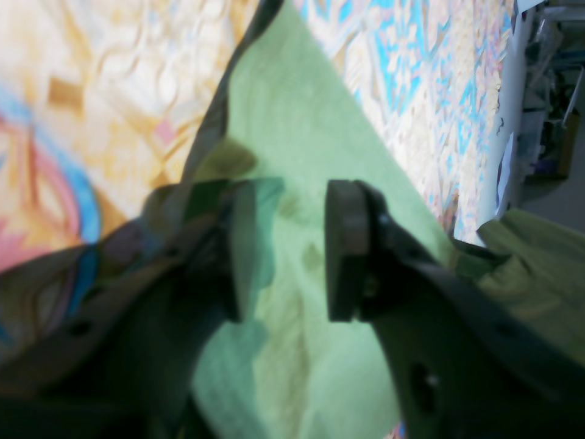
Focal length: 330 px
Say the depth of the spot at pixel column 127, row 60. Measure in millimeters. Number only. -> 92
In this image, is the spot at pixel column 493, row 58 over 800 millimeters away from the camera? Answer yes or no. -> No.
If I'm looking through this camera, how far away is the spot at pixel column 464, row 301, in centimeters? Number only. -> 6.6
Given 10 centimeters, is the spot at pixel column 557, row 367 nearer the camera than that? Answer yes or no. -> Yes.
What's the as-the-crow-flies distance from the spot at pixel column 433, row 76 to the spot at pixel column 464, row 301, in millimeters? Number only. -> 293
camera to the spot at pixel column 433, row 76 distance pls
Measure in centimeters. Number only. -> 30.1
